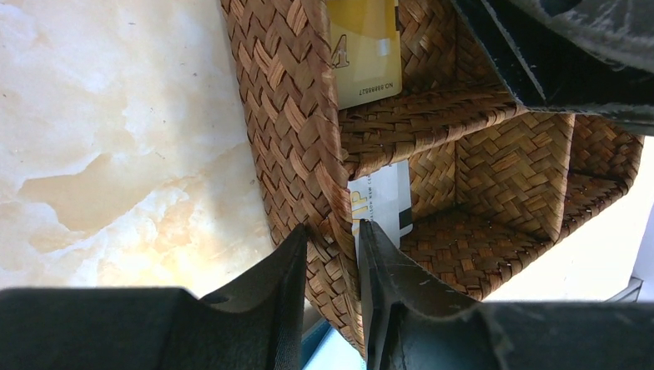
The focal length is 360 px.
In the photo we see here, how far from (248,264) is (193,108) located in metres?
0.085

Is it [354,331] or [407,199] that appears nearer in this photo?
[354,331]

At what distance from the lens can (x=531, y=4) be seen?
0.236ft

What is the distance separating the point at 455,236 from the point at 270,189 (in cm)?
13.7

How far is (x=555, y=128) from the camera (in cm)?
19.7

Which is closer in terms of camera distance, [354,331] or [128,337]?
[128,337]

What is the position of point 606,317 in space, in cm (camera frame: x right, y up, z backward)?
(2.5, -1.2, -3.2)

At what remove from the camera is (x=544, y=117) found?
20.1 centimetres

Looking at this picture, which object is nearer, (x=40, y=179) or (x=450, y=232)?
(x=40, y=179)

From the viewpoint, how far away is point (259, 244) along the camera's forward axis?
0.640 feet

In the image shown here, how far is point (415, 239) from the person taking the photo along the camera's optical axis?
9.59 inches

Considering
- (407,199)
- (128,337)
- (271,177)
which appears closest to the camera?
(128,337)

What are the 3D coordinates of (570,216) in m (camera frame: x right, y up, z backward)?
(0.159, -0.020, -0.229)

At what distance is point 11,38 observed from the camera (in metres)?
0.123

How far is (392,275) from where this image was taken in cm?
9.1

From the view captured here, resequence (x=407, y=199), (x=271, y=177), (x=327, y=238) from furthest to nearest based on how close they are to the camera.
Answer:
(x=407, y=199) → (x=271, y=177) → (x=327, y=238)

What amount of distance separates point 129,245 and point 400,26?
0.598 feet

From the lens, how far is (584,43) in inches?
2.43

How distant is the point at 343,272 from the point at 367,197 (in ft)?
0.261

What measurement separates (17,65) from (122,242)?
76mm

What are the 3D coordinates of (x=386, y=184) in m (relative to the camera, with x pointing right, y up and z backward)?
(0.036, 0.000, -0.214)

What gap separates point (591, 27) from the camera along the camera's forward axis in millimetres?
59

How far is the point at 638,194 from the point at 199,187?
64.3 cm
